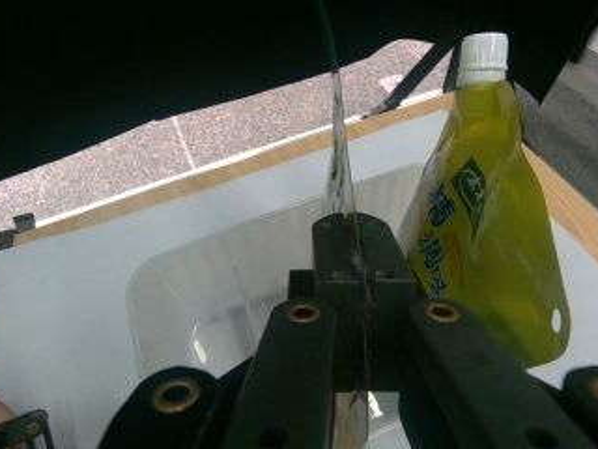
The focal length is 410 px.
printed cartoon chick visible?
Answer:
No.
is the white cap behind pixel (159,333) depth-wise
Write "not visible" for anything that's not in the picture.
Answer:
No.
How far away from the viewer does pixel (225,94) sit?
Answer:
Roughly 128.2 centimetres.
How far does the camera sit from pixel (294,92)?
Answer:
Roughly 152.5 centimetres.
